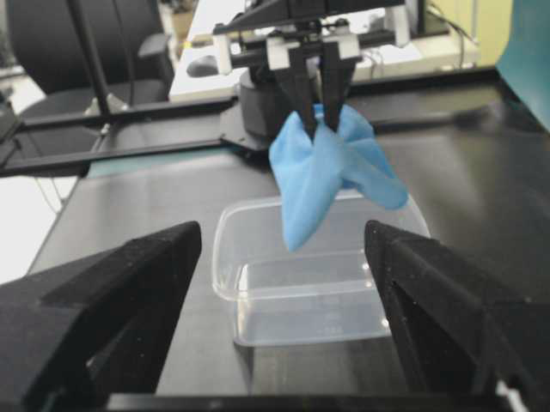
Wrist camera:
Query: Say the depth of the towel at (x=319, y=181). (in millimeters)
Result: Around 381 mm.
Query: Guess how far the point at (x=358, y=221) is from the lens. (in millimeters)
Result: About 570 mm.
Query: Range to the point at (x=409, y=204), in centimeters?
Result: 51.2 cm or so.
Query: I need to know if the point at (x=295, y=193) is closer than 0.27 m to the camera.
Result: no
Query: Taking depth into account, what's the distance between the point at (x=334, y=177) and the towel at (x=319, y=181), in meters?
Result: That's roughly 0.011 m.
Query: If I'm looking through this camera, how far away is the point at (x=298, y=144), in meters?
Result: The depth is 0.427 m.
